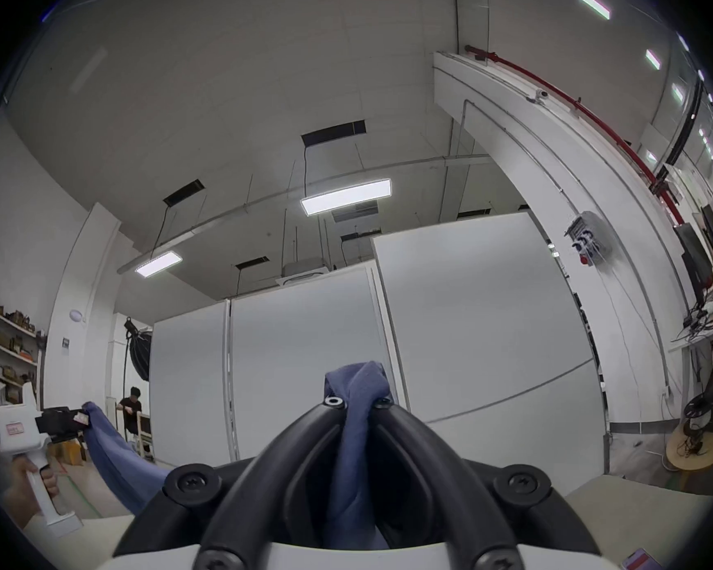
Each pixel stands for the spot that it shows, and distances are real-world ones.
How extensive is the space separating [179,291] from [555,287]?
9.619 meters

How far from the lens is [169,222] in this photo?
460.9 cm

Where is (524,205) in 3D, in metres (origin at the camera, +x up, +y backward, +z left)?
(2.737, -6.270, -5.650)

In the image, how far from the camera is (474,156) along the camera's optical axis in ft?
11.576

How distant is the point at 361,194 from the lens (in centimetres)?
300.1

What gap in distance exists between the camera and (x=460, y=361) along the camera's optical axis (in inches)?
41.29

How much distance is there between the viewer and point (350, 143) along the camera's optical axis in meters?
4.120

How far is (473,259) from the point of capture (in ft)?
4.175

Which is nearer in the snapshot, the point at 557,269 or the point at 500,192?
the point at 557,269

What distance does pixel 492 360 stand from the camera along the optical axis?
1.014 meters

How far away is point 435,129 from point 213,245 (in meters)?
6.535

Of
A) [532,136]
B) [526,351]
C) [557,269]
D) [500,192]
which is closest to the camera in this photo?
[526,351]

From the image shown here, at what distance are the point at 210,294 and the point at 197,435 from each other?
345.38 inches

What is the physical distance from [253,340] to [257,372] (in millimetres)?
207

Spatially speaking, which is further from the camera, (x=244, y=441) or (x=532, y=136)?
(x=532, y=136)

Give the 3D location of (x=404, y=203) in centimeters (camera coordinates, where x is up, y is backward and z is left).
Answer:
(224.7, -605.8, -131.7)

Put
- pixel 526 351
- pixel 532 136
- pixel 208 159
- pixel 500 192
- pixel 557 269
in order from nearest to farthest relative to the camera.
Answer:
1. pixel 526 351
2. pixel 557 269
3. pixel 532 136
4. pixel 208 159
5. pixel 500 192

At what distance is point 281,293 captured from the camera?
143.0 centimetres

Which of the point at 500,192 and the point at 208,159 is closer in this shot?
the point at 208,159

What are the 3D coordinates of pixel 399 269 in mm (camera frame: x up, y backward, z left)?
(93, -1333, -251)

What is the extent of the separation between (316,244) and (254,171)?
3.138 metres

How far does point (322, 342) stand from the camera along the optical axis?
1.242 metres

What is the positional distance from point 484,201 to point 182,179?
785.1 cm
